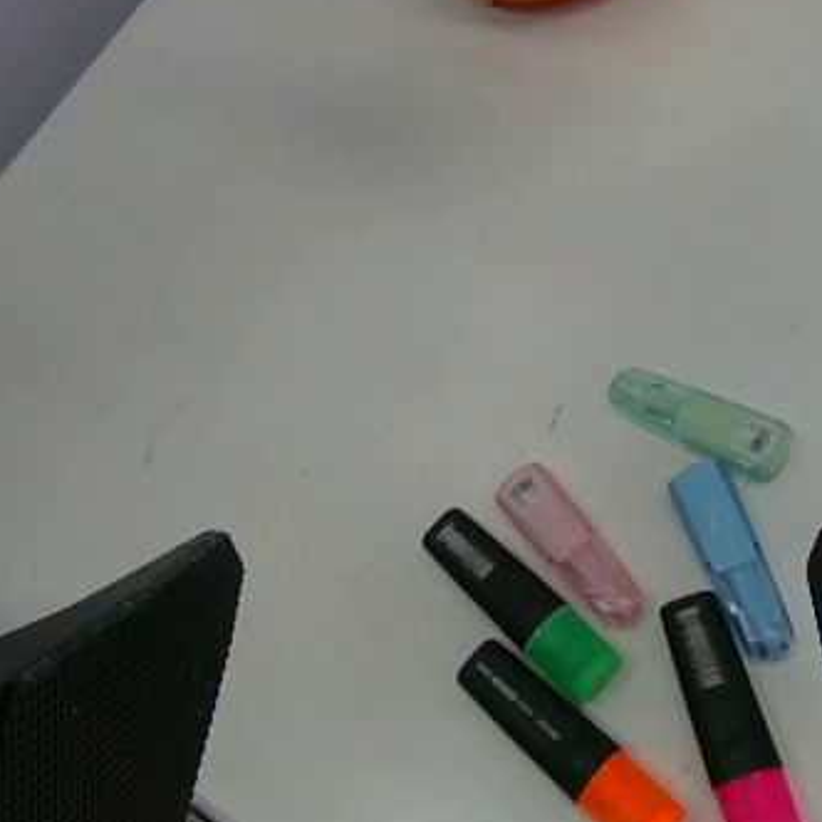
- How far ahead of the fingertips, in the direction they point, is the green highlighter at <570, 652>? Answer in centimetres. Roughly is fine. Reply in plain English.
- For the fingertips to be even with the green highlighter at <570, 652>, the arm must advance 9 cm.
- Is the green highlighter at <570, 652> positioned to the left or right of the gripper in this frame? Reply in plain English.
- Measured against the claw, the green highlighter at <570, 652> lies right.
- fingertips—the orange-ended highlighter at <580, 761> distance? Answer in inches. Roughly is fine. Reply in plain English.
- The Euclidean distance from the gripper fingertips to the orange-ended highlighter at <580, 761> is 10 in.
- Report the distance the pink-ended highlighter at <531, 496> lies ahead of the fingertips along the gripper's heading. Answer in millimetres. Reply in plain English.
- Along the tool axis, the pink-ended highlighter at <531, 496> sits beyond the tool tip by 164 mm.
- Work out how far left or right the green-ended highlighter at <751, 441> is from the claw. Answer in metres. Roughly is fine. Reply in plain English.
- The lateral move that lines the hand up with the green-ended highlighter at <751, 441> is 0.09 m right.
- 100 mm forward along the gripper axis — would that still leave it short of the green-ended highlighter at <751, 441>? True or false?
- True
